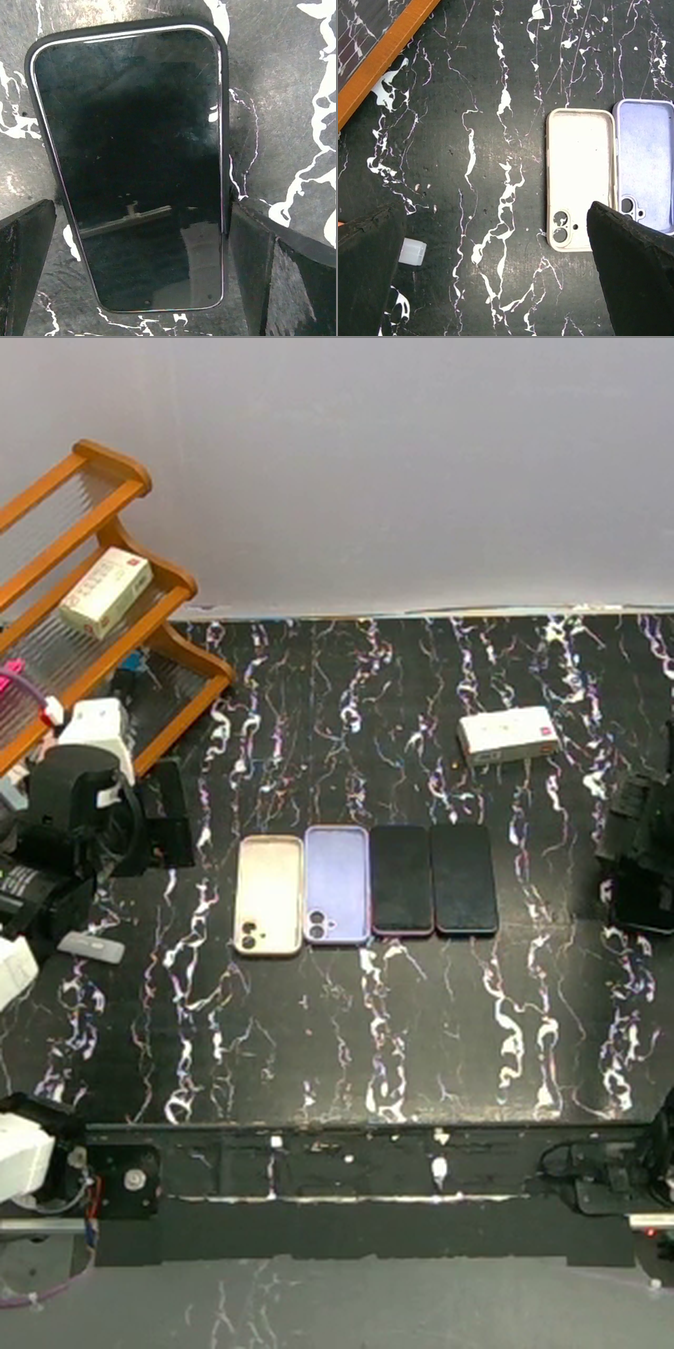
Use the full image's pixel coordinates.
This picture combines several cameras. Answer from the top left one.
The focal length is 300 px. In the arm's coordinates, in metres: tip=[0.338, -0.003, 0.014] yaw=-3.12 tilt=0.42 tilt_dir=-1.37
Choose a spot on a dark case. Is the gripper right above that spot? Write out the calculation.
Dark case: at (123, 28)
Where the gripper would land: (138, 206)
Error right in the image ≈ -0.002 m
Error up in the image ≈ 0.079 m
Image right, in the arm's axes = (cos(yaw), sin(yaw)) = (cos(-3.12), sin(-3.12)) = (-1.000, -0.022)
Image up, in the arm's axes = (-sin(yaw), cos(yaw)) = (0.022, -1.000)
Move = error right × image right + error up × image up = -0.002 × (-1.000, -0.022) + 0.079 × (0.022, -1.000) = (0.004, -0.079) m
Goal = tip + move = (0.338, -0.003) + (0.004, -0.079) = (0.342, -0.082) m
Distance to move = √(0.004² + (-0.079)²) = 0.079 m
Lined up (within 0.02 m)? 0.079 ≥ 0.02, so no
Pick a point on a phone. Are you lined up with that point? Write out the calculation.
Phone: at (137, 175)
Where the gripper would land: (138, 206)
Error right in the image ≈ 0.001 m
Error up in the image ≈ 0.021 m
Image right, in the arm's axes = (cos(yaw), sin(yaw)) = (cos(-3.12), sin(-3.12)) = (-1.000, -0.022)
Image up, in the arm's axes = (-sin(yaw), cos(yaw)) = (0.022, -1.000)
Move = error right × image right + error up × image up = 0.001 × (-1.000, -0.022) + 0.021 × (0.022, -1.000) = (-0.001, -0.021) m
Goal = tip + move = (0.338, -0.003) + (-0.001, -0.021) = (0.337, -0.024) m
Distance to move = √((-0.001)² + (-0.021)²) = 0.021 m
Lined up (within 0.02 m)? 0.021 ≥ 0.02, so no
